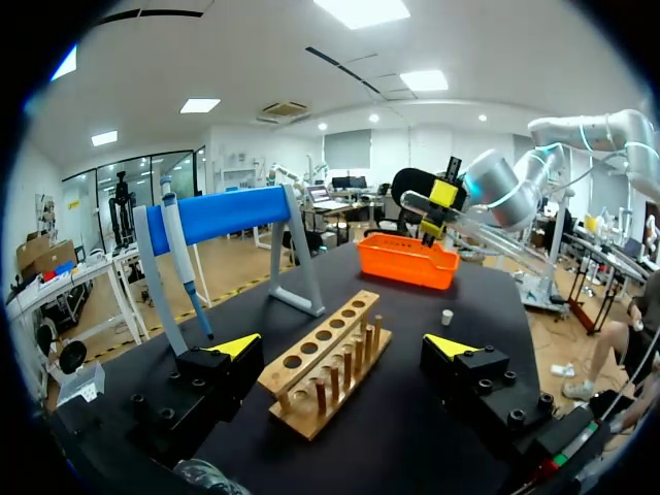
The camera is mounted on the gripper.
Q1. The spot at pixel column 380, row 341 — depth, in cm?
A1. 35.5 cm.

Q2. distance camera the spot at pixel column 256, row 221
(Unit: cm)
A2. Looks like 35.1 cm.

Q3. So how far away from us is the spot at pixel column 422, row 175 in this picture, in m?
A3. Roughly 0.295 m.

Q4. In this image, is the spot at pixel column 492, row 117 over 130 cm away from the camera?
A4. Yes

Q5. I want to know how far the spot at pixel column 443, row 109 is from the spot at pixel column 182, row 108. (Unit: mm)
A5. Best guess: 4590 mm.

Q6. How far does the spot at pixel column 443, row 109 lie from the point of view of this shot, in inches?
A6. Estimated at 120.6 in.

